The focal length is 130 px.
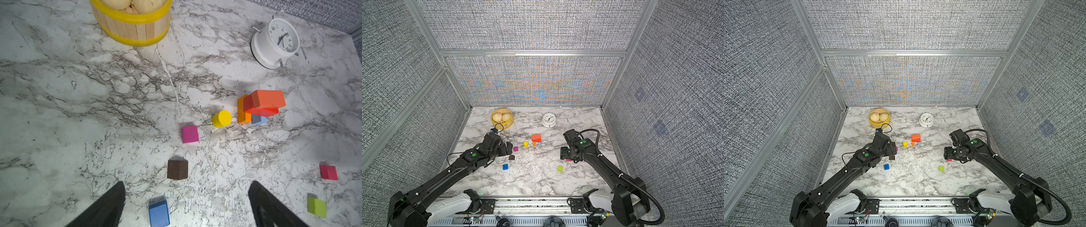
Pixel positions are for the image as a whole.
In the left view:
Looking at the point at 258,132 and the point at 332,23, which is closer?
the point at 258,132

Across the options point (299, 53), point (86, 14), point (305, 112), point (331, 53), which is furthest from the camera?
point (331, 53)

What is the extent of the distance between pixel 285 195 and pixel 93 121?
0.416m

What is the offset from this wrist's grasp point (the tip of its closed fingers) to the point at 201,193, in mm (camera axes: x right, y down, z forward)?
(30, 85, 144)

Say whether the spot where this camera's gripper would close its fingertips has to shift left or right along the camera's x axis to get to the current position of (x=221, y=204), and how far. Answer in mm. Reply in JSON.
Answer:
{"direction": "right", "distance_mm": 67}

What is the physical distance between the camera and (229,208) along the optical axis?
0.243m

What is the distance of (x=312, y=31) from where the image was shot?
0.454 m

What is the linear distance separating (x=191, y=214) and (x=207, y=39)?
36.8 centimetres

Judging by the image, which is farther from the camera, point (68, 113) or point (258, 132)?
point (258, 132)

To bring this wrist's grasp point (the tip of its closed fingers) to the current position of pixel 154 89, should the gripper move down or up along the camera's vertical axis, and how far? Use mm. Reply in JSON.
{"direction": "up", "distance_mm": 103}

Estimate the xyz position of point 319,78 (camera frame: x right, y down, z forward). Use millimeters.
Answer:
(421, -114, 401)

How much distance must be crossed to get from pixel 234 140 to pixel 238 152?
2.4cm

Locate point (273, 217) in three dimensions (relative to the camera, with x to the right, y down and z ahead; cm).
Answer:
(4.6, 5.0, 6.7)

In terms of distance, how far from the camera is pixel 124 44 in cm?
27.2

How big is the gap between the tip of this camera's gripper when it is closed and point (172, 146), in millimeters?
155

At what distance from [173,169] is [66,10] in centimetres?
37.1

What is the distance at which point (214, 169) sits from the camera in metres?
0.255

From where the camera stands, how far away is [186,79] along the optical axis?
28.9 cm

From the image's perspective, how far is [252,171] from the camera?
27.3 cm

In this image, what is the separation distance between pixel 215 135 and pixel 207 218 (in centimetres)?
14.4

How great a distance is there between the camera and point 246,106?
10.22 inches

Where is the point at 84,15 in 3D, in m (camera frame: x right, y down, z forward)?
(-0.215, -0.198, 0.267)

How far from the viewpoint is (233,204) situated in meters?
0.247

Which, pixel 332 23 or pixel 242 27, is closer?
pixel 242 27

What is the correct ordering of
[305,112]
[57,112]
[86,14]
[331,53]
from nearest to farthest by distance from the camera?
[57,112] < [86,14] < [305,112] < [331,53]

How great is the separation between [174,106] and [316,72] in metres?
0.478

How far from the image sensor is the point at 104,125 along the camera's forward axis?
0.227 meters
